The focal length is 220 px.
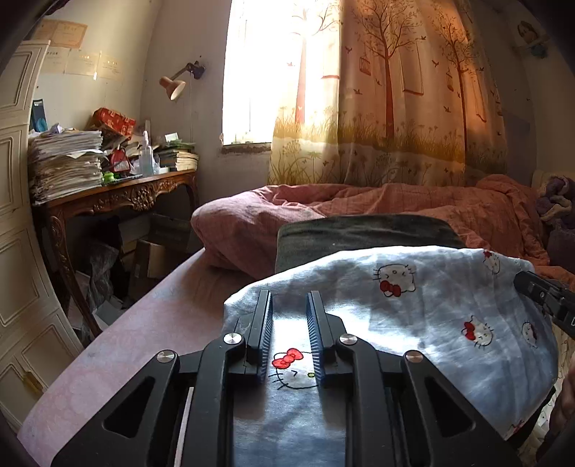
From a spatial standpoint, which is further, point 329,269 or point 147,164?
point 147,164

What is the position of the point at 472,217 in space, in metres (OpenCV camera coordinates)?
(0.550, -0.066, 0.480)

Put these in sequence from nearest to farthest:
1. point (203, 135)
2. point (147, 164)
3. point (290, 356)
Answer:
point (290, 356)
point (147, 164)
point (203, 135)

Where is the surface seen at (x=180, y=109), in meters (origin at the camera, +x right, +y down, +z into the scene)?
(-0.655, -0.804, 1.073)

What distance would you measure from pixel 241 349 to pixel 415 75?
133.1 centimetres

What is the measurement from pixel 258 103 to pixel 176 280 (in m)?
1.01

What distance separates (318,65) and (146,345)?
1212 mm

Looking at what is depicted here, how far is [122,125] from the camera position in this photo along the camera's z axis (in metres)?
0.83

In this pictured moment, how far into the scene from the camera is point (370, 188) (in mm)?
870

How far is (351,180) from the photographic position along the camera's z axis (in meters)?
1.03

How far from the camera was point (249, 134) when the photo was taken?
3.573 feet

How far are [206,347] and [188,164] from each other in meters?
1.22

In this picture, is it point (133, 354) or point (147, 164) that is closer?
point (133, 354)

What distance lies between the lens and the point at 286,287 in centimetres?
13.0

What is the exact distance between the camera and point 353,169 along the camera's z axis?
3.333 ft

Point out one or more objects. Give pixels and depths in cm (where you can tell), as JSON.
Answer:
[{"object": "pink bed sheet", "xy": [125, 345], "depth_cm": 25.0}, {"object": "cluttered carved desk", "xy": [118, 194], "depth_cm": 63.6}, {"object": "pants", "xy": [413, 308], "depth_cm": 11.2}, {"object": "white wardrobe", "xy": [18, 252]}]

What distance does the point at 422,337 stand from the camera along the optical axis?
0.10 m

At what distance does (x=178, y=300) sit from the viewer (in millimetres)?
383
